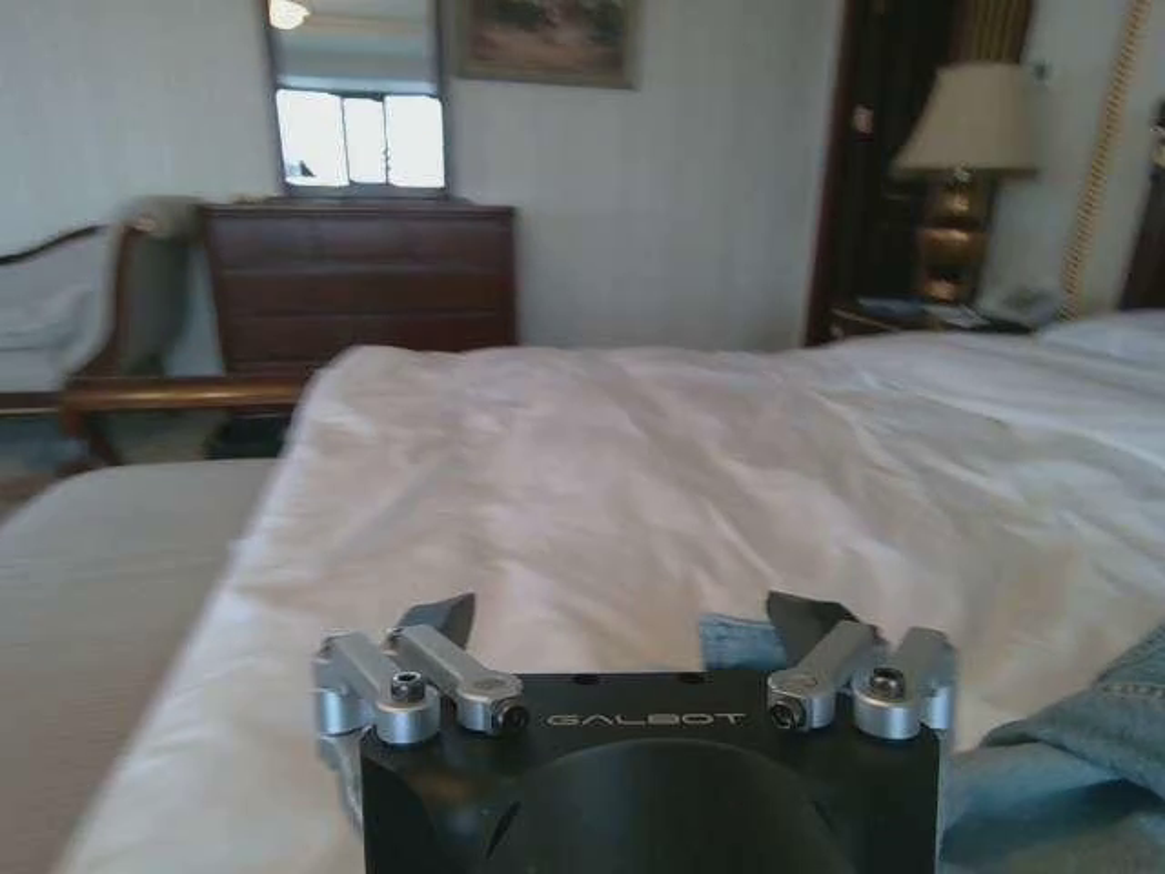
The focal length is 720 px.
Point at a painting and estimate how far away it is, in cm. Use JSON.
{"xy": [523, 40], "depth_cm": 301.9}
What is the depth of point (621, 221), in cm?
336.8
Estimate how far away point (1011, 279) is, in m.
2.414
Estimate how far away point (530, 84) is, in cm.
308.7
